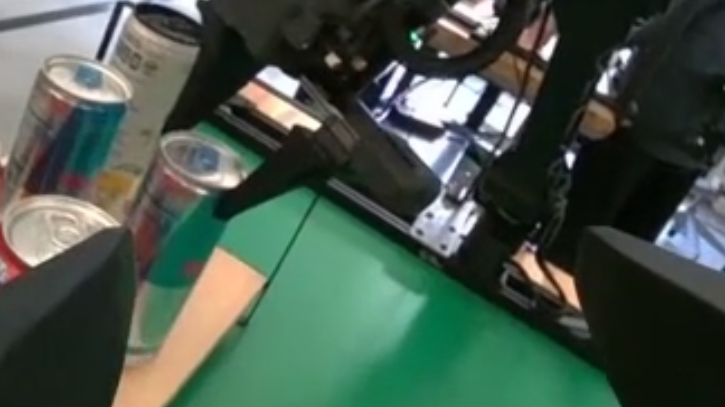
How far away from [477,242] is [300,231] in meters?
0.192

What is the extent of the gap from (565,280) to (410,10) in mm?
605

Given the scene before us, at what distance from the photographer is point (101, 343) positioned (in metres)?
0.090

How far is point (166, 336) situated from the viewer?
17.70 inches

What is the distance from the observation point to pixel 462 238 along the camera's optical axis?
2.822 ft

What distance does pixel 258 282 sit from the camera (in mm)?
563

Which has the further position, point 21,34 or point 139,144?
point 21,34

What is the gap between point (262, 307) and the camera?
63.0 cm

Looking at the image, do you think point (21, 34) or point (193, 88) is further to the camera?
point (21, 34)

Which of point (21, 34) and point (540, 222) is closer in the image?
point (540, 222)

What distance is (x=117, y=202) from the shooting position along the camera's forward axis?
500 mm

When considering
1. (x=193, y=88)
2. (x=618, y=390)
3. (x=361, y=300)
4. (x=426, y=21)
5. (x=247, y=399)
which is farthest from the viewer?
(x=361, y=300)

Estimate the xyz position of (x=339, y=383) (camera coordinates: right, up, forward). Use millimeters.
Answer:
(-21, -144, 601)

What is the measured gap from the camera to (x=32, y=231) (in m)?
0.291

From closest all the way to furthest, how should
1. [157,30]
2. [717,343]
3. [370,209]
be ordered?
[717,343] → [157,30] → [370,209]

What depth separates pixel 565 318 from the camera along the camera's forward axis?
0.832 meters

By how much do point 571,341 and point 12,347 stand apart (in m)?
0.812

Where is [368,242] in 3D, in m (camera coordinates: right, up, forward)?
(0.004, -0.042, 0.809)

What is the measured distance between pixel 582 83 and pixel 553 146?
0.262ft

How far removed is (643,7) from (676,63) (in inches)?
69.36

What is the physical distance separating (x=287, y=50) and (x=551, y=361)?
565mm

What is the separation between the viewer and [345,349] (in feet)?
2.098

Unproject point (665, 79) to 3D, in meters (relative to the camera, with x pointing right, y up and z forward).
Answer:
(0.876, 0.366, 2.173)
